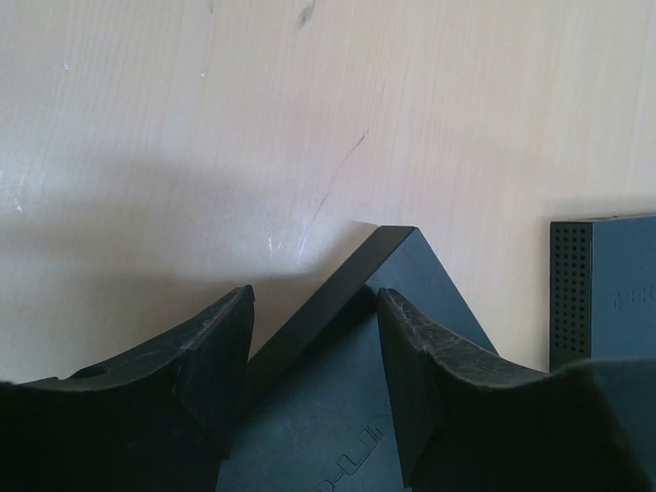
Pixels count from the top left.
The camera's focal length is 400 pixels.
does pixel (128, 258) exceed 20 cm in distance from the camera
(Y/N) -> N
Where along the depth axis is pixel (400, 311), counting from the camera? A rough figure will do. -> Around 12 cm.
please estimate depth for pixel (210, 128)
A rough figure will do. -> Pixel (210, 128) sits about 15 cm away.
